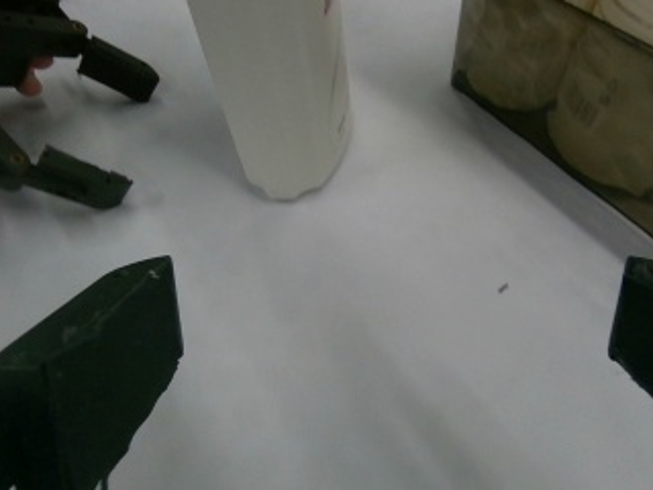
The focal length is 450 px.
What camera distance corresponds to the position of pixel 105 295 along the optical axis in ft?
0.234

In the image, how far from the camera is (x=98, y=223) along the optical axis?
0.773 feet

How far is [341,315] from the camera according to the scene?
0.194 meters

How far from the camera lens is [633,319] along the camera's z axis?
7.5 centimetres

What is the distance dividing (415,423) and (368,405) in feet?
0.063

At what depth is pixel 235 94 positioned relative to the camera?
0.612ft

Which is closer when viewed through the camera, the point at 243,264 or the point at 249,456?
the point at 249,456

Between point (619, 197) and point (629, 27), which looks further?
point (619, 197)

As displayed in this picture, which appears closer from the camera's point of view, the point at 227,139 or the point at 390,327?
the point at 390,327

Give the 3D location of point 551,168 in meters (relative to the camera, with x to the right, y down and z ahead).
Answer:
(0.119, -0.040, 0.226)

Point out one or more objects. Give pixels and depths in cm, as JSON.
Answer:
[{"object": "bottle", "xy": [274, 92], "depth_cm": 18.3}, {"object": "tray wall", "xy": [637, 131], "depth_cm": 17.5}]

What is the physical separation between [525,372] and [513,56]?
151 mm

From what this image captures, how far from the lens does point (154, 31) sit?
0.327 meters

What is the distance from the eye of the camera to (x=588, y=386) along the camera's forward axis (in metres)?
0.166

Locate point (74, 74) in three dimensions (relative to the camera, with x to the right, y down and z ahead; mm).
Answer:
(-169, -115, 307)

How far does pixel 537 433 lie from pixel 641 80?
141 millimetres

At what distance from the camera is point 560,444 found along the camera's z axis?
0.157 metres

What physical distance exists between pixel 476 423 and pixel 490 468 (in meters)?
0.016
